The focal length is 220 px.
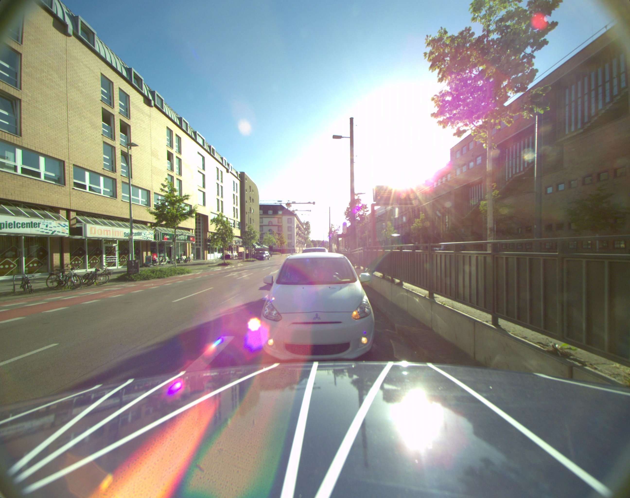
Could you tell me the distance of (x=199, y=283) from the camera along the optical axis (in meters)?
12.6

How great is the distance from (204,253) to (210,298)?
30.7 meters

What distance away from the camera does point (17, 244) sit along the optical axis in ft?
44.5

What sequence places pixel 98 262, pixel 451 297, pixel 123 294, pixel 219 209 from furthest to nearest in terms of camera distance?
pixel 219 209
pixel 98 262
pixel 123 294
pixel 451 297

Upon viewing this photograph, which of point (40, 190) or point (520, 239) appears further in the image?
point (520, 239)

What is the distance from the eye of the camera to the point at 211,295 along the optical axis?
885 centimetres

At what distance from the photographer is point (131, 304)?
7.70 meters

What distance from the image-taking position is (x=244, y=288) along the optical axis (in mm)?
10184

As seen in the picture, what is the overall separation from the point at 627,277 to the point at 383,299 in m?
10.2

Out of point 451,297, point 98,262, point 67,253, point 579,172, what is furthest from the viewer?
point 579,172

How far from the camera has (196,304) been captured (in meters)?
7.38

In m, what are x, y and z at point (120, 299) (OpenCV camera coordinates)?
(-7.58, 1.87, 8.56)

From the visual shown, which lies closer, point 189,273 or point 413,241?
point 189,273

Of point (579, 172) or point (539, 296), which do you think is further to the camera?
point (579, 172)

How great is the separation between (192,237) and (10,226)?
17712mm

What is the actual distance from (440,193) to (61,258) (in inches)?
2257

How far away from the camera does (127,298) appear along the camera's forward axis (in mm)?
8693

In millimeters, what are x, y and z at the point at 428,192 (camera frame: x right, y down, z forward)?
(27014, -14095, 53466)

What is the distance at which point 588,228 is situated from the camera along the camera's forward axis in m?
19.6

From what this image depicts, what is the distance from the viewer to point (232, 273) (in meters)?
17.3

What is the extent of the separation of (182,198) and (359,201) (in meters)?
14.4

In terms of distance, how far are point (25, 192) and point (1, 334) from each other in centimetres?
1418

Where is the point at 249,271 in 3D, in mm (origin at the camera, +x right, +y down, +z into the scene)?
(-5858, 1698, 19322)
